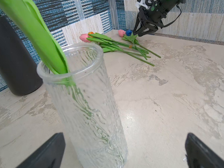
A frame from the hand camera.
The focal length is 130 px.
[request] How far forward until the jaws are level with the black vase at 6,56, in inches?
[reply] The black vase at 6,56 is 10 in ahead.
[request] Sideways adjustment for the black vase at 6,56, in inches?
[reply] Should be 12 in left.
